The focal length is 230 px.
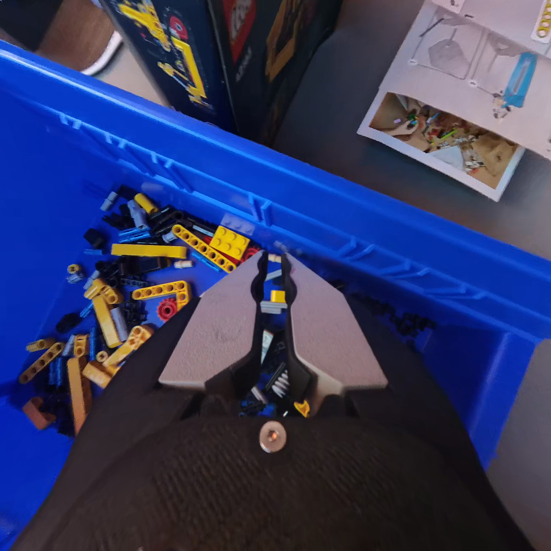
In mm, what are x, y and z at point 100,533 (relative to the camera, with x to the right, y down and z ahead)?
(-29, 43, 38)

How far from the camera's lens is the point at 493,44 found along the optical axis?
13.7 cm

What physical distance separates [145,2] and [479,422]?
210 mm

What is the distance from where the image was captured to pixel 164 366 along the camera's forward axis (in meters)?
0.068

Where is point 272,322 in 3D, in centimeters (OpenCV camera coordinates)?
(-0.2, 3.4, 16.6)

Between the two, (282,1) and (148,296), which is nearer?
(282,1)

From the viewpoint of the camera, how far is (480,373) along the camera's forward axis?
0.122 m

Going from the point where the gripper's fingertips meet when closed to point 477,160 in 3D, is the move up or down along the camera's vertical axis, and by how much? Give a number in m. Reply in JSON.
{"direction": "up", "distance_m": 0.058}

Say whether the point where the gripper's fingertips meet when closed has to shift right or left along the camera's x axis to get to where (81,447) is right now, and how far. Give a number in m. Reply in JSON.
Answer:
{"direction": "left", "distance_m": 0.043}

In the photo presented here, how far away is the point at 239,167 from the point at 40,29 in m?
0.129

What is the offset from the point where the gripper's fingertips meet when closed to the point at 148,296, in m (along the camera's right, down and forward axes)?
(-0.090, 0.030, 0.012)

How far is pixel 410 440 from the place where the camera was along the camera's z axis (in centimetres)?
5.1

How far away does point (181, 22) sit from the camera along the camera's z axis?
6.6cm

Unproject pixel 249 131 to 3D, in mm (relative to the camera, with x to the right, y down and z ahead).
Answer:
(-14, -76, 123)

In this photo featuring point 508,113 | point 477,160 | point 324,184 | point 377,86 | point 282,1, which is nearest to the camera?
point 324,184

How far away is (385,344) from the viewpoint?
0.248ft

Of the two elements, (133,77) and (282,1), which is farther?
(133,77)

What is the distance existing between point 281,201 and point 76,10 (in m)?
0.150

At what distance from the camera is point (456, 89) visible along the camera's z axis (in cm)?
12.4

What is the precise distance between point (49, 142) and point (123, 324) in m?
0.118

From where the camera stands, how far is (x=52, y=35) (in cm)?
11.3

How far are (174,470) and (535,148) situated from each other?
0.657ft

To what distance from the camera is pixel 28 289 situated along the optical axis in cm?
14.9

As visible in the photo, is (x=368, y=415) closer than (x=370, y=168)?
Yes

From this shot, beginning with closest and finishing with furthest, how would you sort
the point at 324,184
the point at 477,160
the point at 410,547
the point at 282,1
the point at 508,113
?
the point at 410,547
the point at 324,184
the point at 282,1
the point at 508,113
the point at 477,160

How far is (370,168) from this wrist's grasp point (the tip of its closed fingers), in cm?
10.0

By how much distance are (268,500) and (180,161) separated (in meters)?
0.112
